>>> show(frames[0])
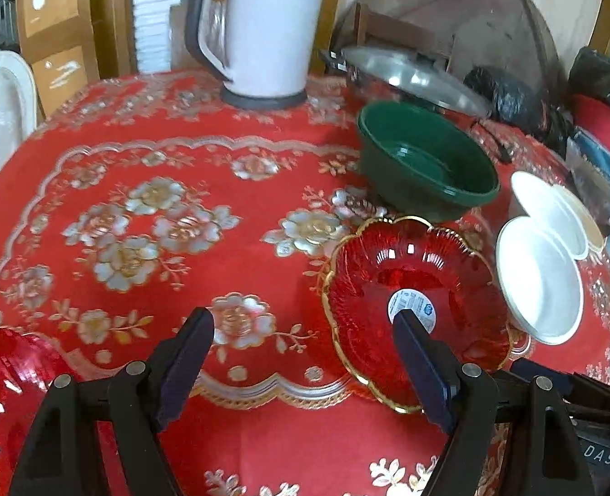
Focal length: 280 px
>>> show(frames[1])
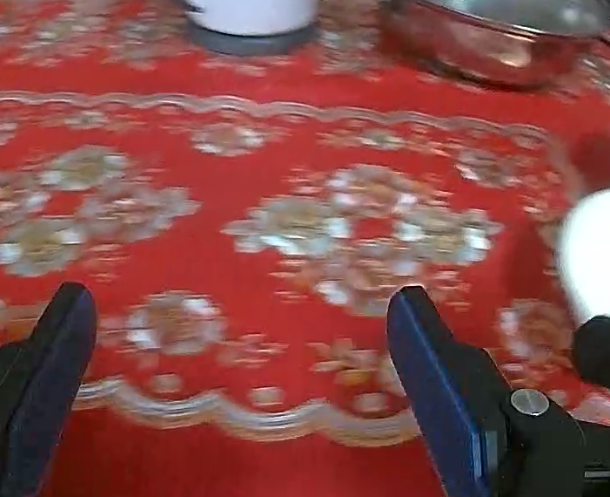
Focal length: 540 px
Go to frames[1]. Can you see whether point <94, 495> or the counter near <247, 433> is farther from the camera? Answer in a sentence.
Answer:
The counter near <247, 433> lies farther out.
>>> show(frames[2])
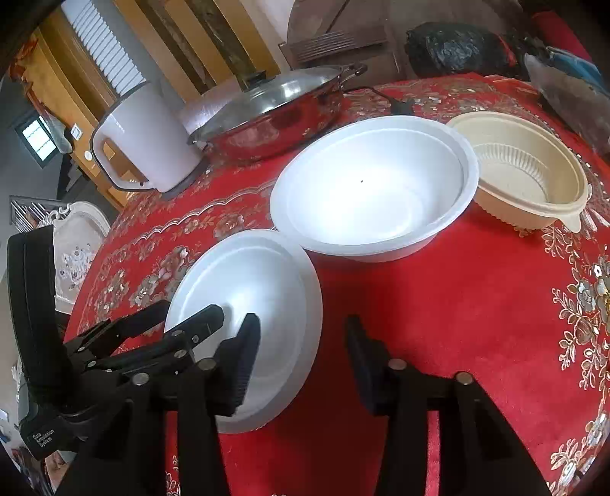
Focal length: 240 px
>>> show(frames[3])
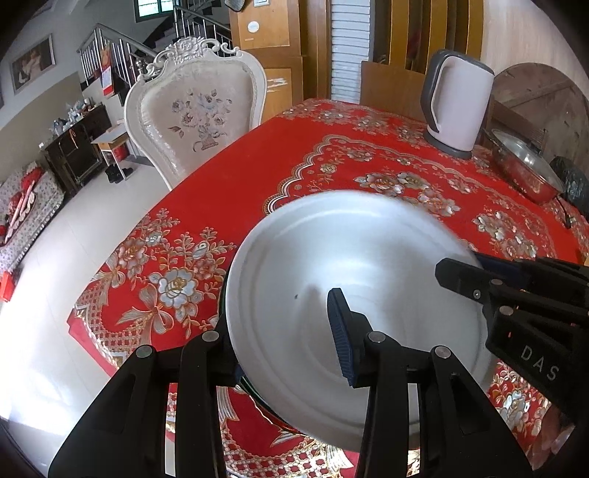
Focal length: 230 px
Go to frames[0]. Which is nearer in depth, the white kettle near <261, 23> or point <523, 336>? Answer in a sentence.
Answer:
Point <523, 336> is closest.
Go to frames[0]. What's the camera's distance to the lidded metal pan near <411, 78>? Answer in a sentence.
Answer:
The camera is 43.2 centimeters from the lidded metal pan near <411, 78>.
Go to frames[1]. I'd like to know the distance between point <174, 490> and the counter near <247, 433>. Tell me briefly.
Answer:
Roughly 4.4 centimeters.
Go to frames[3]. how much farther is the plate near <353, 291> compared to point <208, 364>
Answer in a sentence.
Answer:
The plate near <353, 291> sits 9.0 centimeters further back.
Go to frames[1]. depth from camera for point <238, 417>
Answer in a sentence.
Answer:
It's about 24.4 centimeters away.
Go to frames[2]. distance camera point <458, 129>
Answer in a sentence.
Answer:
I'd estimate 16.0 centimeters.
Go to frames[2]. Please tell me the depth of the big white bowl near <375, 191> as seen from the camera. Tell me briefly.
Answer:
Close to 20.6 centimeters.
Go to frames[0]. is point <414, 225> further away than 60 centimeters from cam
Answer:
nope
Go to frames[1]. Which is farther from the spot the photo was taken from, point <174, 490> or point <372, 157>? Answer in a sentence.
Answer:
That's point <372, 157>.
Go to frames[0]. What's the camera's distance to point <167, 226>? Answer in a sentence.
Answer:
It's 22.1 centimeters away.
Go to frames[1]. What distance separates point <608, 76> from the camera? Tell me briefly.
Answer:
Roughly 52.6 centimeters.
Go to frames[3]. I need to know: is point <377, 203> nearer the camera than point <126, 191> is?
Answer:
yep
